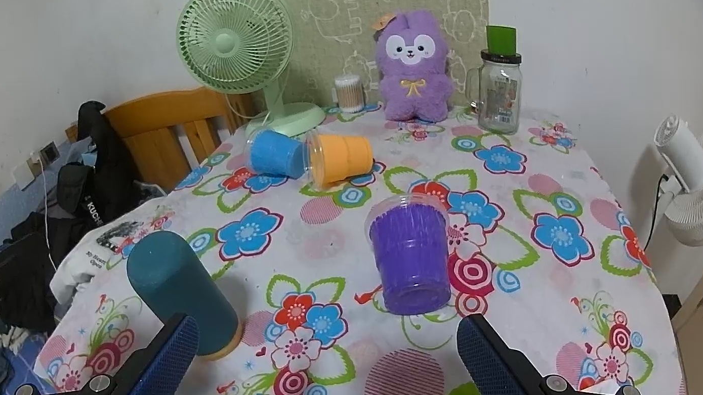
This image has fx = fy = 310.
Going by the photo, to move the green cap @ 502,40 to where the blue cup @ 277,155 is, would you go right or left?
left
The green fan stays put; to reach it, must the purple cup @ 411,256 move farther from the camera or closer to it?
farther
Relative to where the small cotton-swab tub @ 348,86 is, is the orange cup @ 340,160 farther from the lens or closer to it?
closer
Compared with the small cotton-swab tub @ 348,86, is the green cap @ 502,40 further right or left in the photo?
right
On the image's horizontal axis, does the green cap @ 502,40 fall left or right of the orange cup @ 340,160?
right
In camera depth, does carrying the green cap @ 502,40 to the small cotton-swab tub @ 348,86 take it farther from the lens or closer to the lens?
farther
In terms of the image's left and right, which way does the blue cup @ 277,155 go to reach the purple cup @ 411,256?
right
